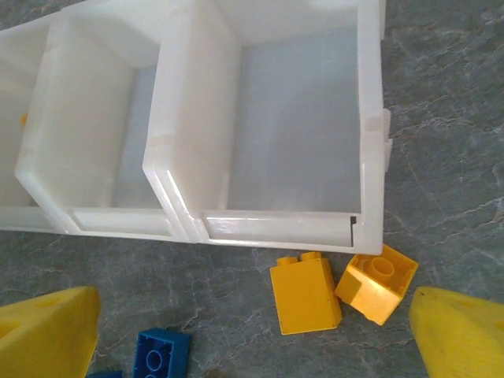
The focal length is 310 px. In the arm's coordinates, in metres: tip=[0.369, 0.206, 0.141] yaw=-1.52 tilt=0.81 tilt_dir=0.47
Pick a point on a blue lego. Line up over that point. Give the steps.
Blue lego: at (161, 348)
Going straight down, the gripper lands at: (319, 287)
Gap right in the image ≈ -0.115 m
Gap up in the image ≈ -0.043 m
Image right, in the arm's axes = (cos(yaw), sin(yaw)) = (cos(-1.52), sin(-1.52)) = (0.051, -0.999)
Image up, in the arm's axes = (-sin(yaw), cos(yaw)) = (0.999, 0.051)
Move = gap right · image right + gap up · image up = -0.115 · (0.051, -0.999) + (-0.043) · (0.999, 0.051) = (-0.049, 0.113) m
Target = tip + move = (0.369, 0.206) + (-0.049, 0.113) = (0.320, 0.319) m
Length of the move = √((-0.049)² + 0.113²) = 0.123 m
Lined up already (within 0.02 m)? 0.123 ≥ 0.02, so no
